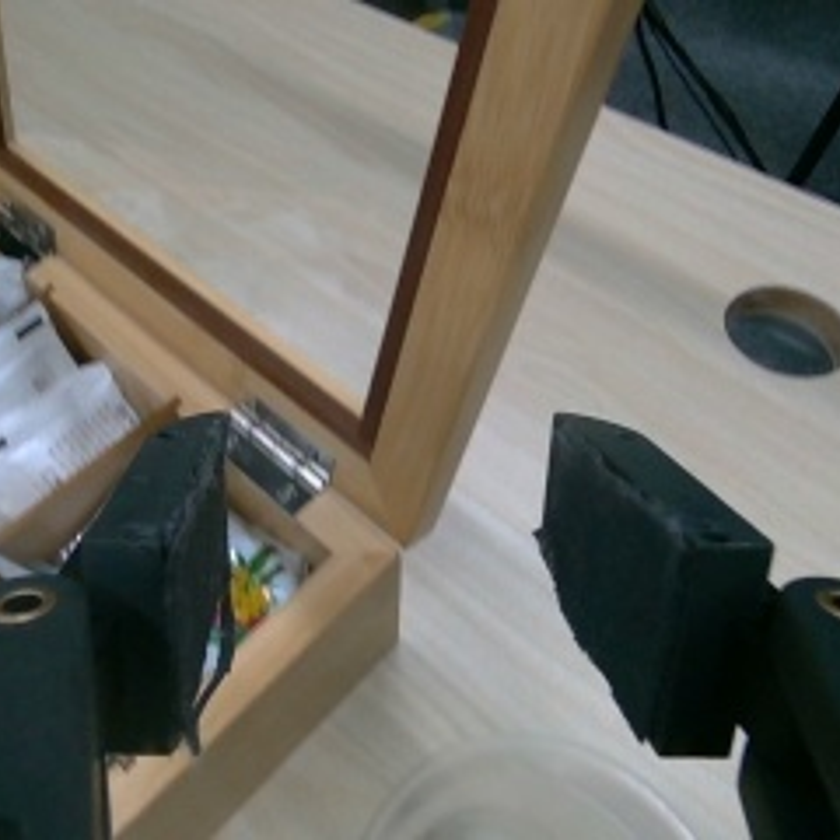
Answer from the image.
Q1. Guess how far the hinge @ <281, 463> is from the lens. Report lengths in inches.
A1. 8

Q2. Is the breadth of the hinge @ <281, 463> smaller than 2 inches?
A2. Yes

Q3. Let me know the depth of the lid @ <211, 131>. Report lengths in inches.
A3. 17

